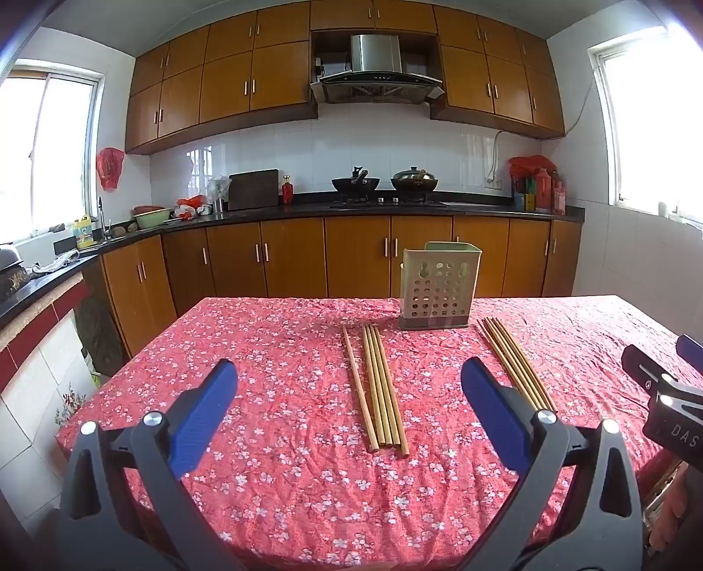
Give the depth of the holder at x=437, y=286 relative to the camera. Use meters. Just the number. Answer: 0.427
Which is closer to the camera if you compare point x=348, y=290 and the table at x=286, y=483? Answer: table at x=286, y=483
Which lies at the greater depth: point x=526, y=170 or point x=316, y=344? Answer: point x=526, y=170
